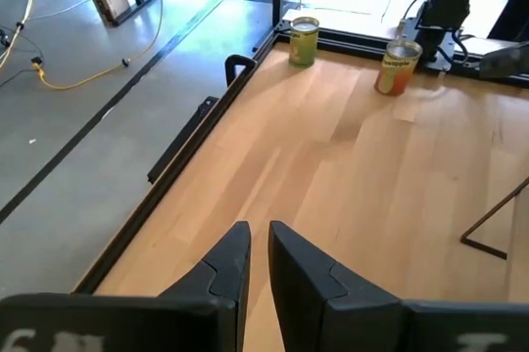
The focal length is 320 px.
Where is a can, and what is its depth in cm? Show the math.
Position in the image: (404, 50)
Endpoints: (382, 62), (412, 72)
Span in pixels = √((412 - 382)² + (72 - 62)²) = 32 px
True span ≈ 6.3 cm
Depth = focal length · true span / span in pixels = 320 · 6.3 / 32 = 63.0 cm
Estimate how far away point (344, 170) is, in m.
0.604
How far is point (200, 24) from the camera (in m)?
2.631
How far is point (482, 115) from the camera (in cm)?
64.8
